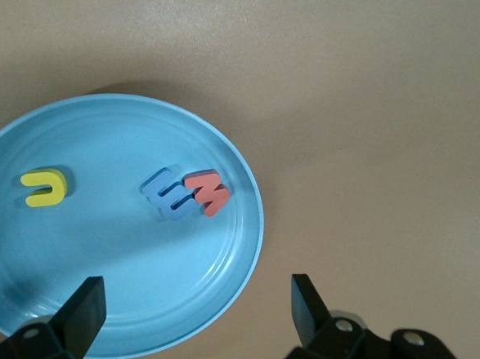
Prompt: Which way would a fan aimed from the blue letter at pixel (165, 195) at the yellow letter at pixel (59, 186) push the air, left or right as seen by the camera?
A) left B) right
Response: A) left

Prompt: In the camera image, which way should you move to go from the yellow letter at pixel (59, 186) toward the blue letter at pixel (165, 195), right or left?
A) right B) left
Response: A) right

